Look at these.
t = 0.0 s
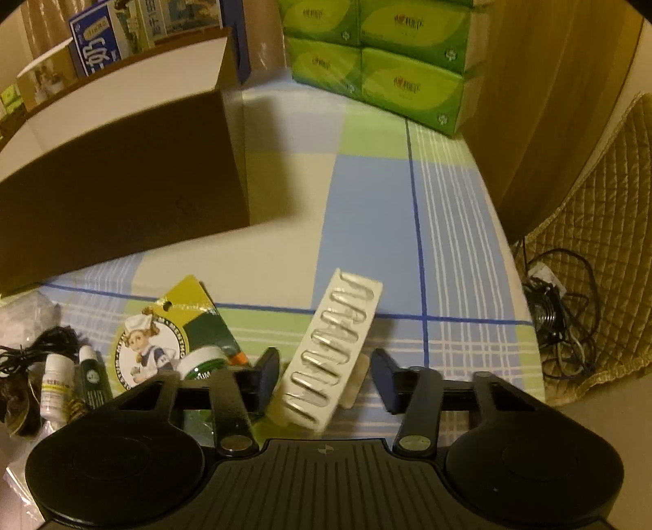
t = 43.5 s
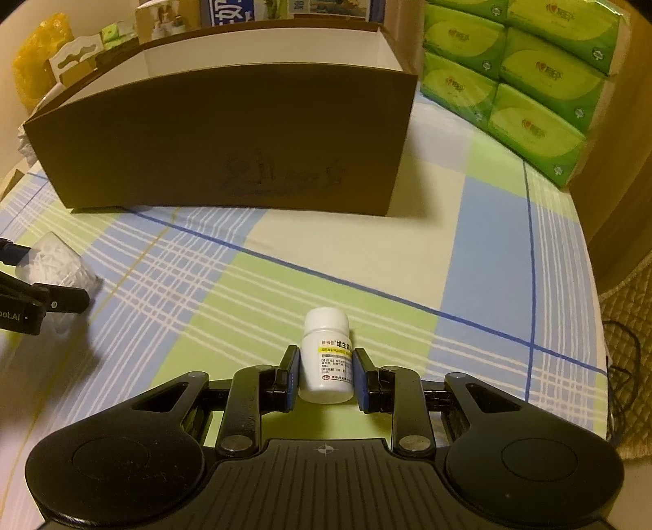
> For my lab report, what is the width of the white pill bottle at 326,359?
2.2 cm
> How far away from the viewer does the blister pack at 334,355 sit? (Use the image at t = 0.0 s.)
13.8 cm
